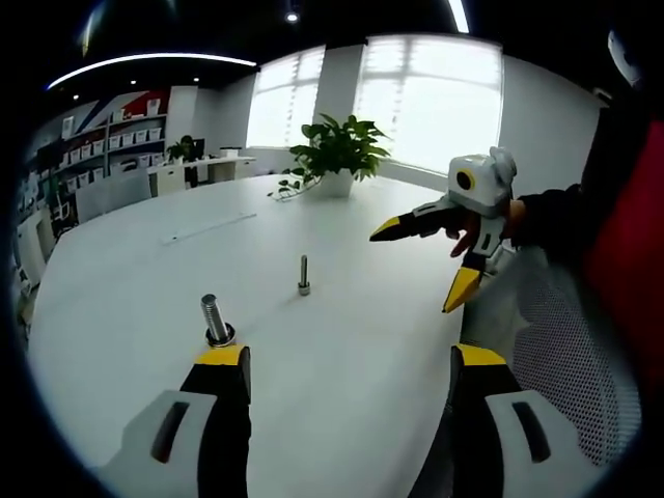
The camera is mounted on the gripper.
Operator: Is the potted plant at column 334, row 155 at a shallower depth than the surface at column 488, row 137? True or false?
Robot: true
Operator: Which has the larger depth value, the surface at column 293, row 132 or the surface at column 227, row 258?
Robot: surface at column 293, row 132
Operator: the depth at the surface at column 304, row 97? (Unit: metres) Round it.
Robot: 2.7
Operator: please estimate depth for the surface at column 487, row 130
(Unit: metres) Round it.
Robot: 1.7
